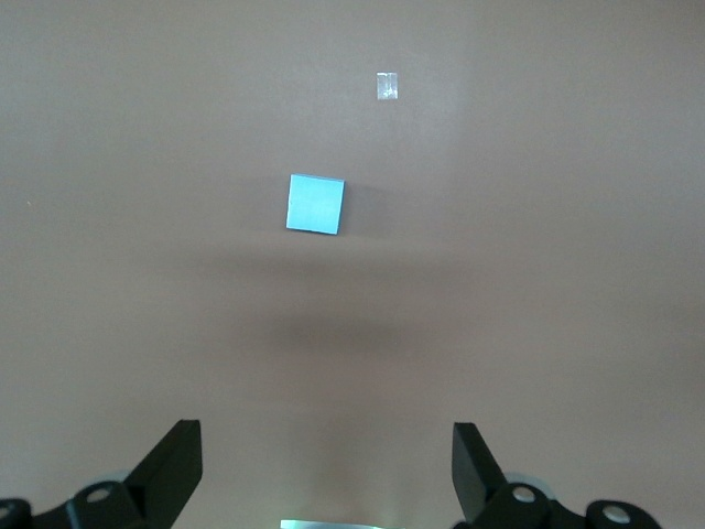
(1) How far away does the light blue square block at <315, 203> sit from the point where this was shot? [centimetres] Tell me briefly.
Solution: 49.3cm from the camera.
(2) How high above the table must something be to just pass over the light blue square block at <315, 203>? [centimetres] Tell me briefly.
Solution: It reaches 4.3cm.
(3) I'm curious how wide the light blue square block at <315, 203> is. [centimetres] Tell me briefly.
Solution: 6.1cm, roughly.
